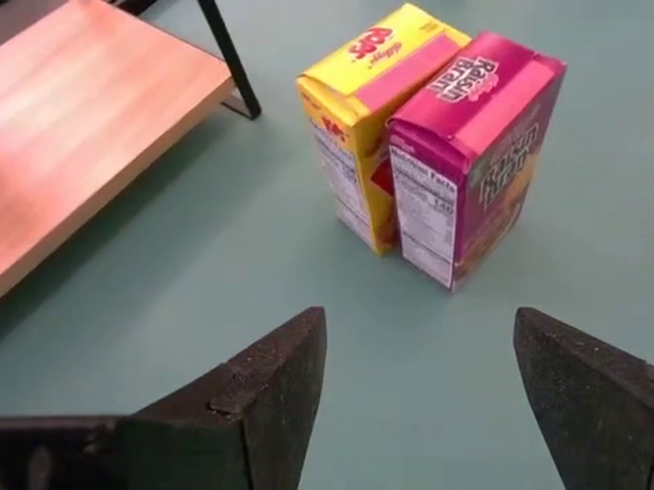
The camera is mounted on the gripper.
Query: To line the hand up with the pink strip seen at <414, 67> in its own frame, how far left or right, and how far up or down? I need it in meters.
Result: 0.004 meters right, then 0.064 meters up
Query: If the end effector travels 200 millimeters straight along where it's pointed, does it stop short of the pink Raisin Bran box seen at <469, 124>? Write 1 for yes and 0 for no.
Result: 0
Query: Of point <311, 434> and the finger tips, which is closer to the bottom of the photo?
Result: Point <311, 434>
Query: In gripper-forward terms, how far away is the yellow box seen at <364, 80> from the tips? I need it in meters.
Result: Approx. 0.105 meters
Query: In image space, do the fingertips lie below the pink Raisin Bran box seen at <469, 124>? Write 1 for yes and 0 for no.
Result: 1
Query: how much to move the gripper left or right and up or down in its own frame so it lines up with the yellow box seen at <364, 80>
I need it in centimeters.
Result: 1.8 centimeters left, then 5.9 centimeters up
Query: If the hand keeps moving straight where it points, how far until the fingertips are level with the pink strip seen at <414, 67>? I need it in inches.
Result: Approx. 4.4 inches
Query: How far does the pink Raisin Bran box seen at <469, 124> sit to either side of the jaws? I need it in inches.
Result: 0.9 inches right
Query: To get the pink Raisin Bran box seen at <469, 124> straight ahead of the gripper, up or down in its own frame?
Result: Up
